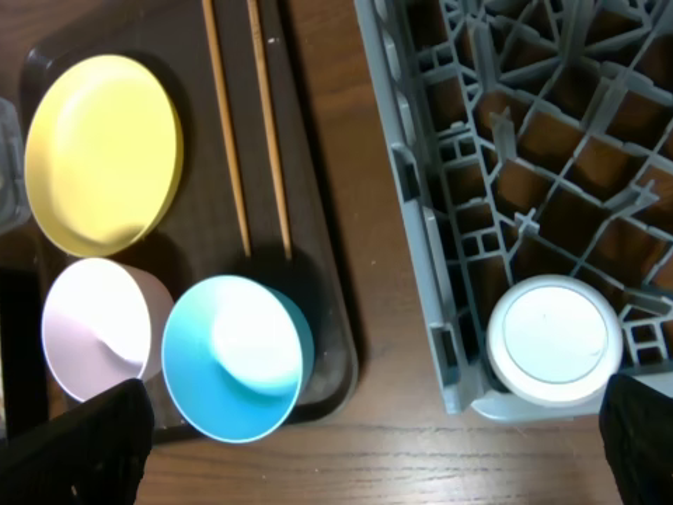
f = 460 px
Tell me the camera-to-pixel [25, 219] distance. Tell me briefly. The distance from the camera to pixel [25, 219] is 48.7 centimeters.
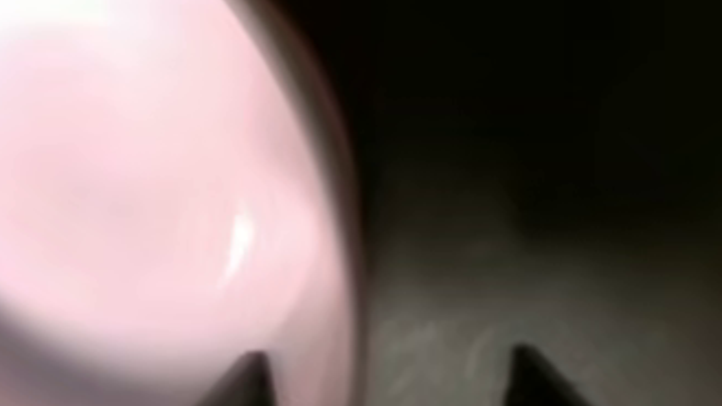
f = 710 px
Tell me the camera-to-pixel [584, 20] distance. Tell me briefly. The distance from the camera to pixel [584, 20] is 10.5 centimeters.
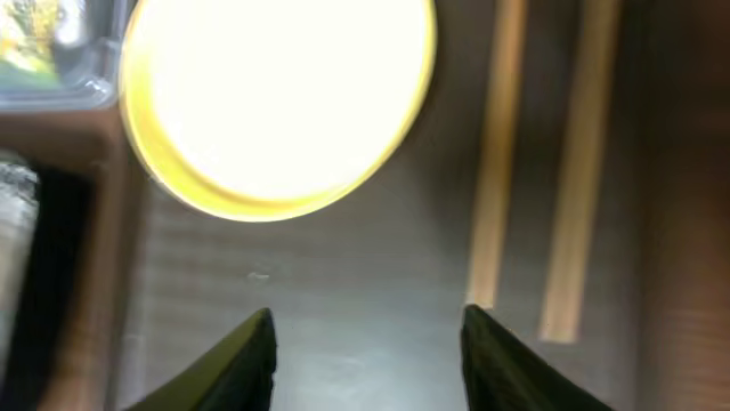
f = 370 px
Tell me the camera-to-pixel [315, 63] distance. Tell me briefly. The distance from the camera to pixel [315, 63] is 21.5 centimeters.
